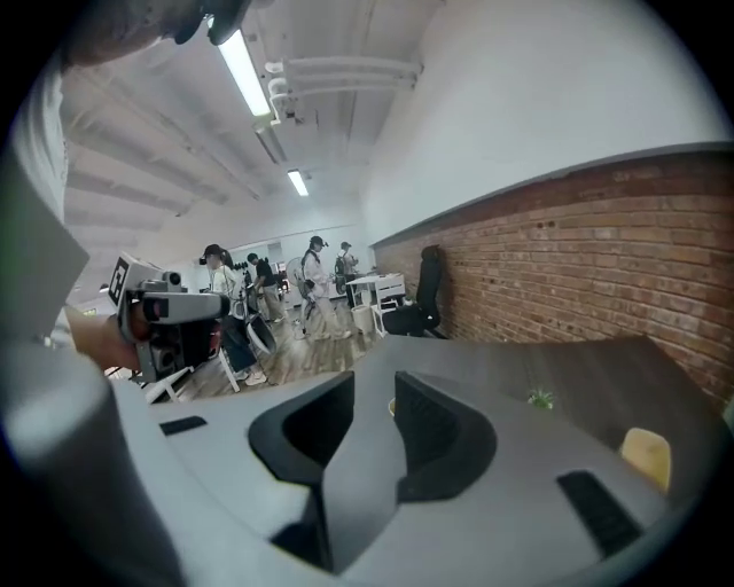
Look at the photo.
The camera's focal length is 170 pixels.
**What's the distance from my viewpoint to the spot at [365, 130] in m? No need to be exact. Reply in plain English.**
Maybe 2.1 m.

**Verify: the spot at [490, 258] has smaller depth from the camera than the spot at [512, 347]. Reply YES or NO.**
NO.

**Could you figure out which of the spot at [512, 220] and the spot at [279, 161] is farther away? Reply in plain English.**
The spot at [279, 161] lies farther out.

**How far is the spot at [247, 367] from me, looking through this camera in m? No need to be exact. Reply in plain English.**
Around 1.5 m.

**distance from camera to the spot at [271, 145] in m? No need to be exact. Reply in plain English.**
Depth: 1.7 m.

**How much distance lies between the spot at [490, 258] and the spot at [512, 220], point to point in m? No need to be exact. Reply in plain English.**
It comes to 0.3 m.

